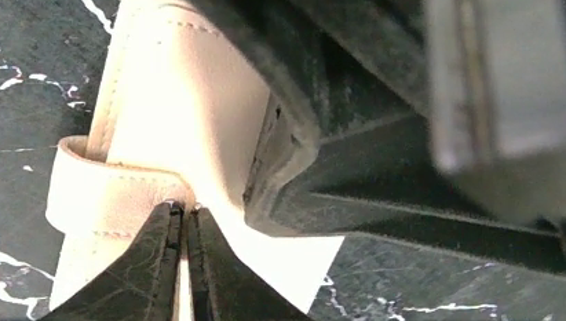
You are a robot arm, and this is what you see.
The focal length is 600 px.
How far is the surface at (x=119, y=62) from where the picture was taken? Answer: 13.7 cm.
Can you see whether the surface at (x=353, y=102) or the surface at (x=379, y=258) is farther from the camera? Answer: The surface at (x=379, y=258).
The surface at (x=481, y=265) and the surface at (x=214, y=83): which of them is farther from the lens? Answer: The surface at (x=481, y=265).
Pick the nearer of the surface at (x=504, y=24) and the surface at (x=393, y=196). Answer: The surface at (x=504, y=24).
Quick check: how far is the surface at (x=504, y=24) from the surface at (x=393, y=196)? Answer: 7.8 cm.
